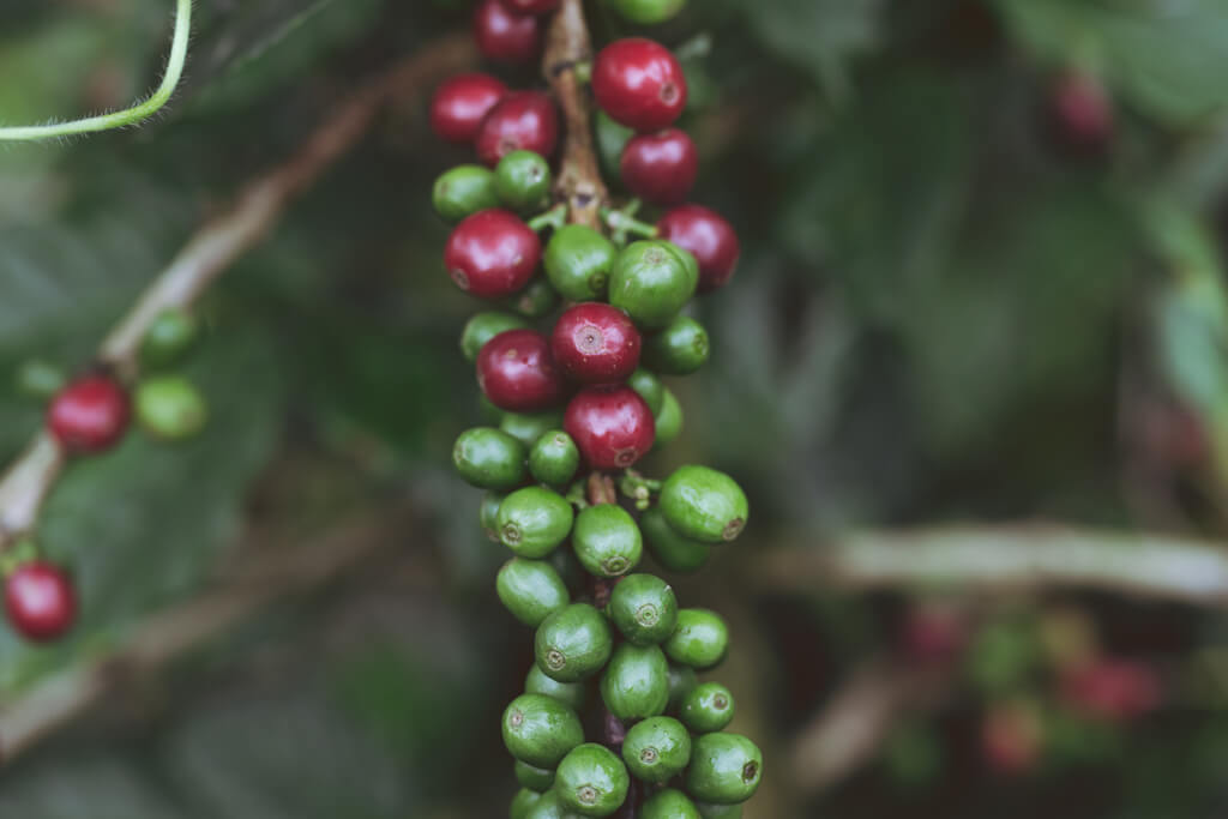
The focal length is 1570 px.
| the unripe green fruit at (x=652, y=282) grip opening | 12 mm |
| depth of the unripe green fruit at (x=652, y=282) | 208 mm |
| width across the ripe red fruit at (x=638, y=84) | 13 mm |
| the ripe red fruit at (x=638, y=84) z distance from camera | 224 mm |
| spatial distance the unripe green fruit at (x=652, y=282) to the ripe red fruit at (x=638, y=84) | 34 mm |
